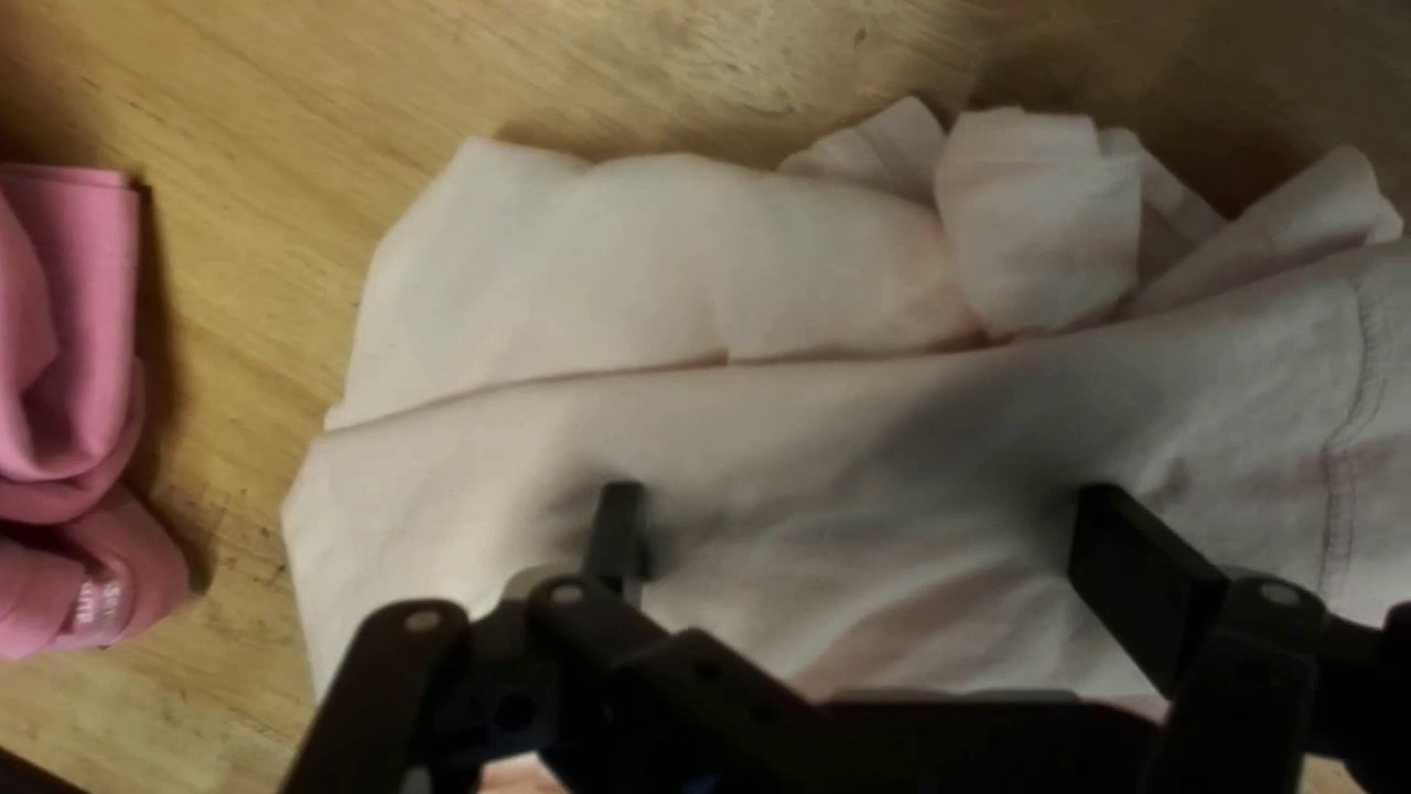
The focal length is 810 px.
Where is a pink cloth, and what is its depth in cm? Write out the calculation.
Position in the image: (90, 566)
Edge pixels: (93, 170), (93, 644)
Size in the image = 644 - 170 = 474 px
True size: about 11.4 cm
Depth = focal length * true size / size in the image = 810 * 11.4 / 474 = 19.5 cm
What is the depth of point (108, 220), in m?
0.188
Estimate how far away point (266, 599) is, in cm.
23.4
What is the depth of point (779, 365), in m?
0.143
